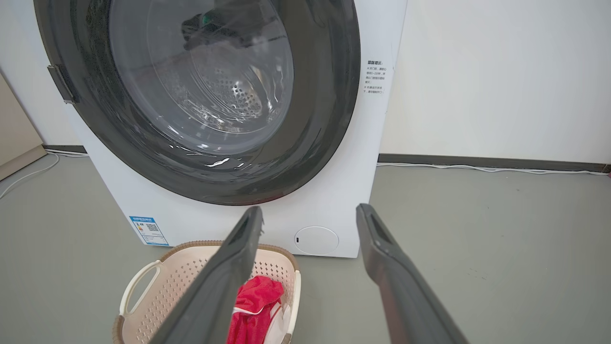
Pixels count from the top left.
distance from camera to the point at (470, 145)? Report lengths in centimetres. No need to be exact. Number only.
92
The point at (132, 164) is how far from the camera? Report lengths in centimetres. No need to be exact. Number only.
45
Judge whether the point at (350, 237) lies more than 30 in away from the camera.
No.
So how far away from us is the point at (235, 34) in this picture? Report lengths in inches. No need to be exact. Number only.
14
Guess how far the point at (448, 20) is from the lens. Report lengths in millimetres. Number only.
672
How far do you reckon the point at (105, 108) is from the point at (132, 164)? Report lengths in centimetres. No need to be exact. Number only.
11
